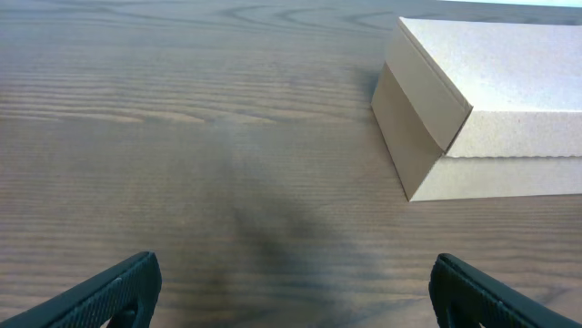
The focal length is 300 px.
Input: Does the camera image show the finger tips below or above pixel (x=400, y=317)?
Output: above
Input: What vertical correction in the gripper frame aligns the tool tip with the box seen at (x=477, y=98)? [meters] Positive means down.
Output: -0.029
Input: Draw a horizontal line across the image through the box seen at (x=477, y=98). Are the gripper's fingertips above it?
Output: no
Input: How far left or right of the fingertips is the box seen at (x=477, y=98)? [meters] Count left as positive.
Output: -0.116
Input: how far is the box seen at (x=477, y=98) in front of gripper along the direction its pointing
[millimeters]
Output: 112
